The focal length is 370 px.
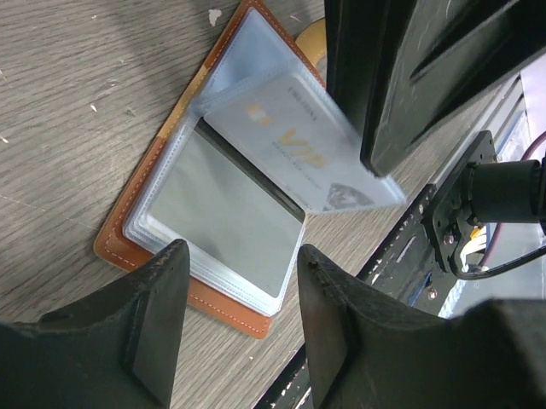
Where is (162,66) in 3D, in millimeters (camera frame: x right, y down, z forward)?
(-50, -63, 164)

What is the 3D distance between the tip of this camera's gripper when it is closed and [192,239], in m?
0.024

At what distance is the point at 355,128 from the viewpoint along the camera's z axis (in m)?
0.152

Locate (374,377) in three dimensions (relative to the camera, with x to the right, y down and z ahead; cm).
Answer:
(1.6, 2.8, 6.0)

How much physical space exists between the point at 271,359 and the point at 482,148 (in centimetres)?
36.6

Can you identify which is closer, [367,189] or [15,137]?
[15,137]

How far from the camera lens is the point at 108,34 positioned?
147mm

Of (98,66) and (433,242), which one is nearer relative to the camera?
(98,66)

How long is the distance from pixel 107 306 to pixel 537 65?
69.3 cm

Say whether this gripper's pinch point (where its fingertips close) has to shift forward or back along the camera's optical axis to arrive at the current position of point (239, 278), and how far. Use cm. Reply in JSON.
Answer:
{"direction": "forward", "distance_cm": 2.4}

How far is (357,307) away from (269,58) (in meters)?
0.154

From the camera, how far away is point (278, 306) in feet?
0.630

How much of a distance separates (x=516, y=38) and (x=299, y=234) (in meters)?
0.126

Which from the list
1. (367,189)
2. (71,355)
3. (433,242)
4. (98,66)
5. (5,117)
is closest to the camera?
(71,355)

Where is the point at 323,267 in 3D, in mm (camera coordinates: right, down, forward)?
(15, 19, 112)

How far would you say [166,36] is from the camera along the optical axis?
6.54 inches

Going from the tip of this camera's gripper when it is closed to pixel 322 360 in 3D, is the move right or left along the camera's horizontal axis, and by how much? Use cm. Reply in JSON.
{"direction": "right", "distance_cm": 2.6}

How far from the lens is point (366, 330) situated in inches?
2.50

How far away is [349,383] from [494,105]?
0.534 m

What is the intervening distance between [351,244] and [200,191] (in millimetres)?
143

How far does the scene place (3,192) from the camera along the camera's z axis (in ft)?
0.395

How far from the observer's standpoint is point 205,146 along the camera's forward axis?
0.161 metres

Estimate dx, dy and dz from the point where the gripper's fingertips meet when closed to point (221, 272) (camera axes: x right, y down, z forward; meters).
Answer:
(-0.011, 0.012, 0.017)

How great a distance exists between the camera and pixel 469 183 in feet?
1.264

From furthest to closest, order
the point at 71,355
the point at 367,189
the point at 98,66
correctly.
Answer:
the point at 367,189 → the point at 98,66 → the point at 71,355

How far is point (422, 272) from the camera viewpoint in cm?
34.1

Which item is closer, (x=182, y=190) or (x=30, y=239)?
(x=30, y=239)
